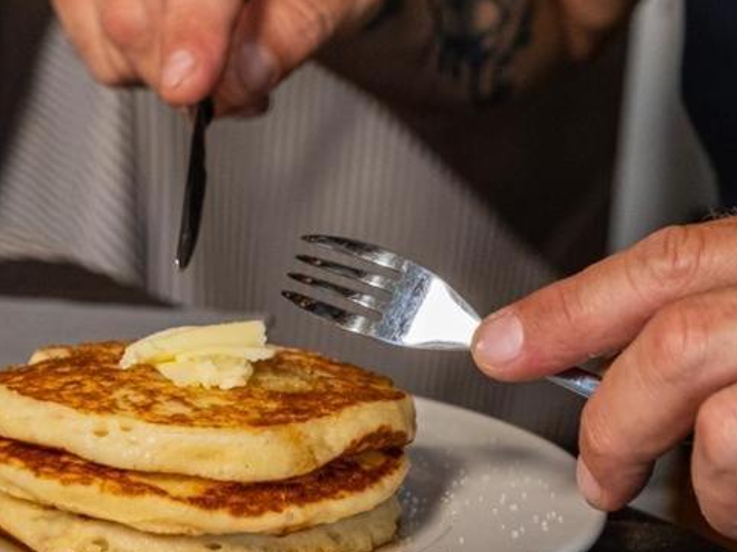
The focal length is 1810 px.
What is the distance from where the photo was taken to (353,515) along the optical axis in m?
0.65

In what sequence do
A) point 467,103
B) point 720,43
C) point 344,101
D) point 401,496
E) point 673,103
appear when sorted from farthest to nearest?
point 673,103, point 344,101, point 467,103, point 720,43, point 401,496

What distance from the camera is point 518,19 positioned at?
1441 mm

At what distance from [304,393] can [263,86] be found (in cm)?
40

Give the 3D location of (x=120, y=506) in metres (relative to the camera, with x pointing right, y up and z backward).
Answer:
(-0.08, -0.08, -0.60)

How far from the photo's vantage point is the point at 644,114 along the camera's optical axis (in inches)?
86.0

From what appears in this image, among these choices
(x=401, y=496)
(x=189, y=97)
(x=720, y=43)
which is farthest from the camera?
(x=720, y=43)

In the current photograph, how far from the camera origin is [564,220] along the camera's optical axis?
2.35 meters

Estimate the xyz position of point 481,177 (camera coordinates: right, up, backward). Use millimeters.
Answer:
(137, 120, -2194)

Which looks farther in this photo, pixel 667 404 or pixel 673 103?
pixel 673 103

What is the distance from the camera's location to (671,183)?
85.6 inches

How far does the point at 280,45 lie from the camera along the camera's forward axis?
1052mm

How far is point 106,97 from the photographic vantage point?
1654 mm

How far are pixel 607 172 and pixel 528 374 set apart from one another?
1.80 meters

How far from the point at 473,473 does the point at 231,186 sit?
981 millimetres

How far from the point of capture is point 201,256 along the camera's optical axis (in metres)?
1.61

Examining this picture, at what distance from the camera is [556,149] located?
2.32 m

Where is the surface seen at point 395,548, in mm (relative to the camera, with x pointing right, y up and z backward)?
(10, -98, -648)

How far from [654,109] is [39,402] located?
1.63 meters

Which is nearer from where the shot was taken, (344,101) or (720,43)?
(720,43)

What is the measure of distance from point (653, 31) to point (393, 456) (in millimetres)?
1528

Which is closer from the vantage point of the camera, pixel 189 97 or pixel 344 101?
pixel 189 97

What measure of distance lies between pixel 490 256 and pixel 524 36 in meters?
0.52
